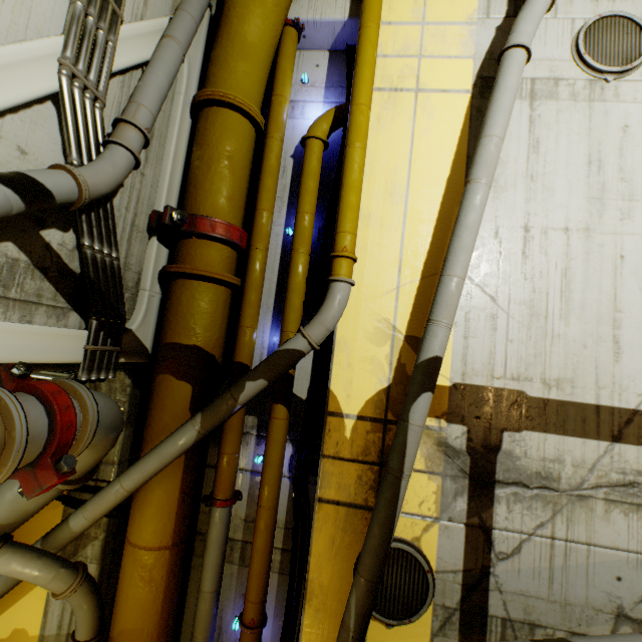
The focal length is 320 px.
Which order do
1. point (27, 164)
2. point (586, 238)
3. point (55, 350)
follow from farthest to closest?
point (586, 238) → point (55, 350) → point (27, 164)

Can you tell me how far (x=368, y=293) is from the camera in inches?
148

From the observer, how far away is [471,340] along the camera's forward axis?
3.59 meters

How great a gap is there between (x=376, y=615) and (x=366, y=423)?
1888 mm

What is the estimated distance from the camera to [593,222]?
361cm

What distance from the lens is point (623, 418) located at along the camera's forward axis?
3.35 metres

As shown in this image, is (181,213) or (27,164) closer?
(27,164)

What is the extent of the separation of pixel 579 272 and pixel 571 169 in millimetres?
1222

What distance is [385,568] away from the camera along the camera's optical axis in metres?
3.35

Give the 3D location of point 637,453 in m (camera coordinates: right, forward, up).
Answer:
(3.25, 3.29, -1.36)

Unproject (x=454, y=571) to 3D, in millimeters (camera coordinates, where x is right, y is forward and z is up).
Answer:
(1392, 3336, -2601)

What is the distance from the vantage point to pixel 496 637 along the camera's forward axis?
127 inches

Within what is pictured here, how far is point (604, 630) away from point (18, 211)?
20.0 feet

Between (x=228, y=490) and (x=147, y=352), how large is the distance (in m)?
1.88

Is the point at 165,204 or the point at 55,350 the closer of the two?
the point at 55,350

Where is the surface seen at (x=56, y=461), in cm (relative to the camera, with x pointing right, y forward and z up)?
(-179, 217, -95)

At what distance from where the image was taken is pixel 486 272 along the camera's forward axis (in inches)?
144

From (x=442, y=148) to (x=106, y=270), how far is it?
13.0 feet

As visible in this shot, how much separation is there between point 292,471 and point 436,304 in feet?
8.65

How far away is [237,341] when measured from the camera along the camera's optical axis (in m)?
3.91

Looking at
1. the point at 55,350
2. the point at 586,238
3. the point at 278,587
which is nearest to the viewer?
the point at 55,350

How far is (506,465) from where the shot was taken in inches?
134
